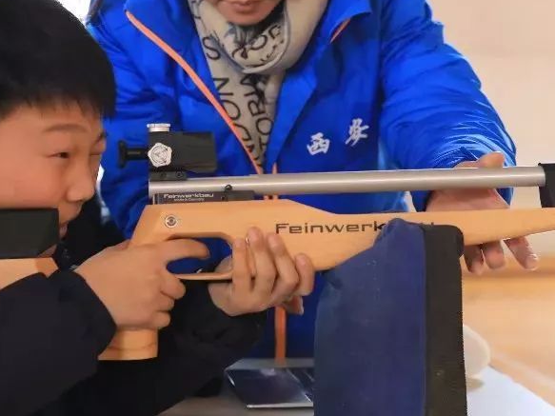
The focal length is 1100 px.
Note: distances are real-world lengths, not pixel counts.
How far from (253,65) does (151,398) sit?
26.2 inches

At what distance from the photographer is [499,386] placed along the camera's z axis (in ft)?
4.97

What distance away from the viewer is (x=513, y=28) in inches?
293

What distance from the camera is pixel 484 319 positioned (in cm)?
583

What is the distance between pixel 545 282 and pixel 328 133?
18.6 ft

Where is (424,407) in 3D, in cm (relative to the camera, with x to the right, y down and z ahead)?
(15, 20, 112)

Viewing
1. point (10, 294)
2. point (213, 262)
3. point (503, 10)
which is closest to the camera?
point (10, 294)

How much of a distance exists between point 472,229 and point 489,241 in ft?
0.15

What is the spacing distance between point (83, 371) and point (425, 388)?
1.13 feet

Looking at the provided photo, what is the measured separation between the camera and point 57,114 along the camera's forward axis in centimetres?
127

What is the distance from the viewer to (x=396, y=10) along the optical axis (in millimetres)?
1895

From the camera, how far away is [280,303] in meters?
1.31

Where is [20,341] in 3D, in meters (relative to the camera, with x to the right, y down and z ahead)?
(-0.25, 0.13, 1.08)

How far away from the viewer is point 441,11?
7.34m

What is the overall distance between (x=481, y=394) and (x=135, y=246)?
53 cm

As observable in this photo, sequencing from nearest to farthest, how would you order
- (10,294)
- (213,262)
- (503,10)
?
(10,294)
(213,262)
(503,10)

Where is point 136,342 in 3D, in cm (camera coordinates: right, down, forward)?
(-15, 14, 117)

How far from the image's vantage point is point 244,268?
4.08ft

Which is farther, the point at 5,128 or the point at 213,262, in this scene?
the point at 213,262

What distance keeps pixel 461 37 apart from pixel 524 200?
1.17 metres

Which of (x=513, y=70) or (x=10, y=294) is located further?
(x=513, y=70)

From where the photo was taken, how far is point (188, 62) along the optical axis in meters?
1.79

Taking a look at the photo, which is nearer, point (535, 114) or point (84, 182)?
point (84, 182)
